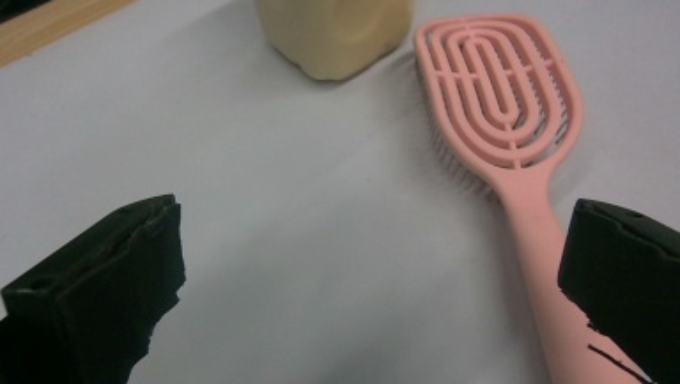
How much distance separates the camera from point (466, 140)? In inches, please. 7.3 inches
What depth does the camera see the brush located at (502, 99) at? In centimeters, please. 19.6 centimeters
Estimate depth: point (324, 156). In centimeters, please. 22.3 centimeters
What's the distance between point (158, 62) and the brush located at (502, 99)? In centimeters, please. 23.1 centimeters
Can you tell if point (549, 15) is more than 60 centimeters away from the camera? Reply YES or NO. NO
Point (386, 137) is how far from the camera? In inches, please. 8.9 inches
